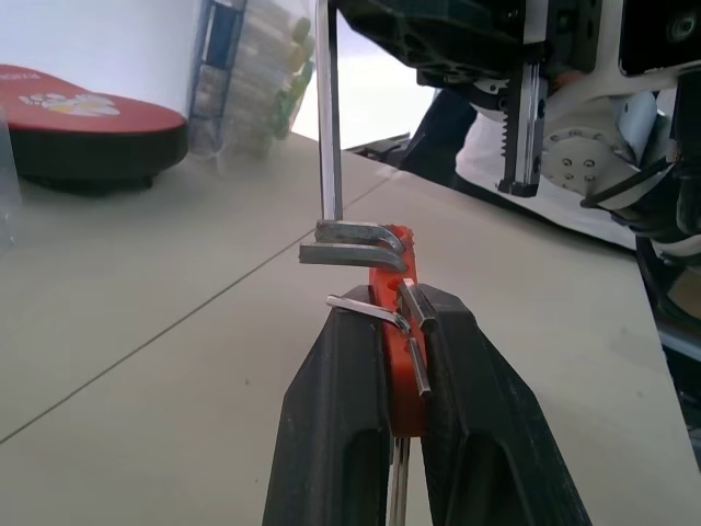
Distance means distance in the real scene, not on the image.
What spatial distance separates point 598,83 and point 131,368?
0.283 m

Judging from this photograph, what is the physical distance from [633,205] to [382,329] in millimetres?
264

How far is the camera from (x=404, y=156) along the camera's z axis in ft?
2.792

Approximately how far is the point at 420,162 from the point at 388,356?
797mm

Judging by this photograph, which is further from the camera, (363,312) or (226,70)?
(226,70)

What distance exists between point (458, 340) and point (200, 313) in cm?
28.7

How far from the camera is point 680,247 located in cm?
27.0

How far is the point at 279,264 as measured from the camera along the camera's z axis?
0.406 m

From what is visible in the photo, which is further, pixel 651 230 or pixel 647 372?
pixel 647 372

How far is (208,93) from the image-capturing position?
56.0 centimetres

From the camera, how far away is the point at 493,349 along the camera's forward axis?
0.228 feet

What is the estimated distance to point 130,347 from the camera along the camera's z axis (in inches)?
11.05

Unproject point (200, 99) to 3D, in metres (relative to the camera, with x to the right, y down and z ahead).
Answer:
(-0.193, -0.215, 0.561)

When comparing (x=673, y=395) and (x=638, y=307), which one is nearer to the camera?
(x=673, y=395)

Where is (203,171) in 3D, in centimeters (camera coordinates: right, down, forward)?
(-18.5, -11.7, 54.7)

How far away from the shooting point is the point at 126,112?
0.465 meters

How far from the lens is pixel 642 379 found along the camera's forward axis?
389 millimetres
